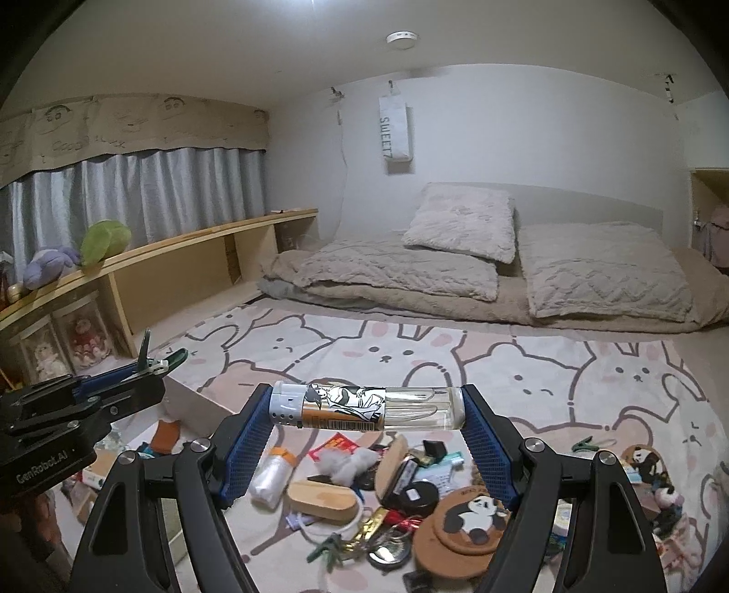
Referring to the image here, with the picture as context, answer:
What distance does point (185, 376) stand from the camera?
569mm

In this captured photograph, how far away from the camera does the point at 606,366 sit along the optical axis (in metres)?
0.457

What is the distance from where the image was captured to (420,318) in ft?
2.684

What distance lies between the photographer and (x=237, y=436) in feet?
0.239

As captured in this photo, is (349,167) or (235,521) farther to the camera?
(349,167)

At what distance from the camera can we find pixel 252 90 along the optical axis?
92.4cm

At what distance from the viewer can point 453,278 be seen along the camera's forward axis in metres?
0.817

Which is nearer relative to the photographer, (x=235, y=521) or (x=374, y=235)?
(x=235, y=521)

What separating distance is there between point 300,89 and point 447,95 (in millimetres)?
704

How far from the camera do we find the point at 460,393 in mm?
103

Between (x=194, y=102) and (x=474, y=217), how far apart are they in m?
1.281

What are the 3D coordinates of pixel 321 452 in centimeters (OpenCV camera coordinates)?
(-6.1, 18.4, 34.0)

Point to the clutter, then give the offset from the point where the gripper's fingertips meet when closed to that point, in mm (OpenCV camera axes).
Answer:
(387, 484), offset (24, 179, 179)

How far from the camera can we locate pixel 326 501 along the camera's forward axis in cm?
27.3

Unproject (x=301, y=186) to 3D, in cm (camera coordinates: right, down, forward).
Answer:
(-33.8, -65.9, 132.8)

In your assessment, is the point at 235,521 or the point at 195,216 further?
the point at 195,216

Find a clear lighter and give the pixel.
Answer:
[365, 406]

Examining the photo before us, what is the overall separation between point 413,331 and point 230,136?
1.250 meters

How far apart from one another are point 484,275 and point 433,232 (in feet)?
0.756
